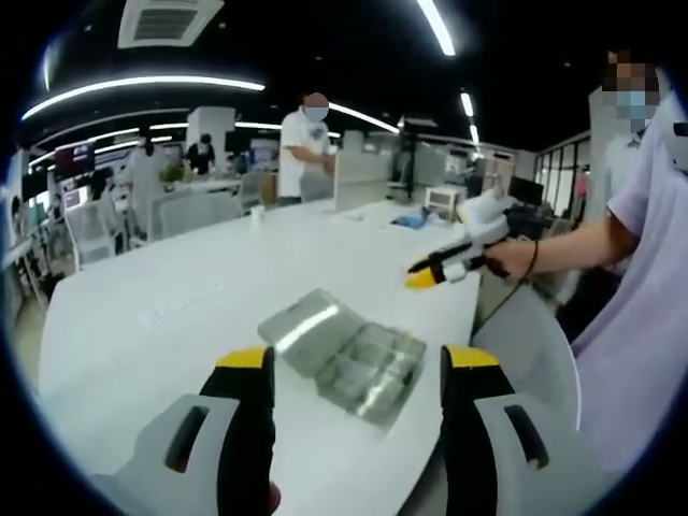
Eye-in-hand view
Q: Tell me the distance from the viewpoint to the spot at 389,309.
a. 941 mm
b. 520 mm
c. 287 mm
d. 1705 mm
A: b. 520 mm
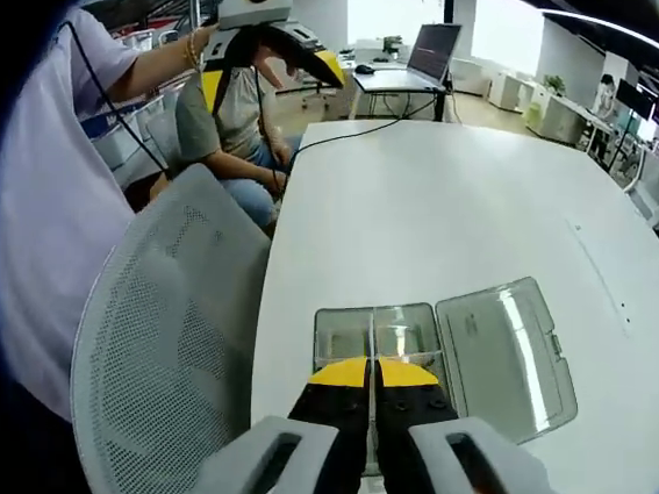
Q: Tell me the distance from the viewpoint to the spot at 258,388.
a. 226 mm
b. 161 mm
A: a. 226 mm
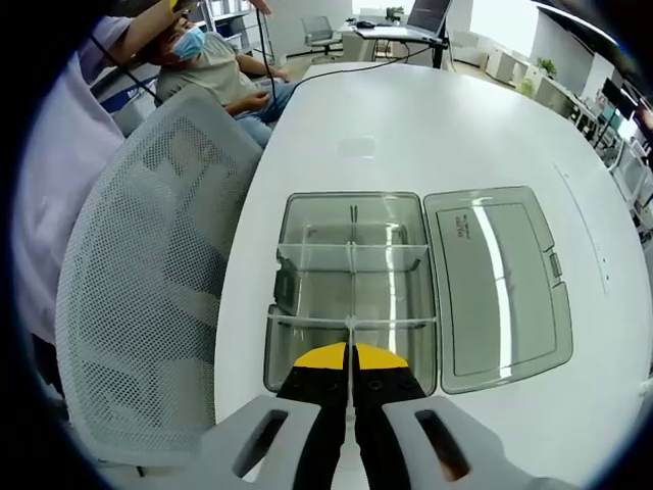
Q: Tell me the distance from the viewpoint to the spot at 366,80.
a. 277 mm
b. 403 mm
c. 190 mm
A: b. 403 mm
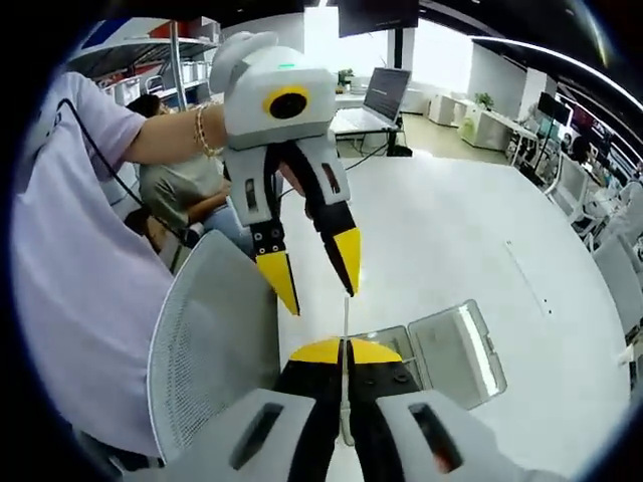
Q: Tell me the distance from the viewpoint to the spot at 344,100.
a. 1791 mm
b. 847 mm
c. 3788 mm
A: a. 1791 mm
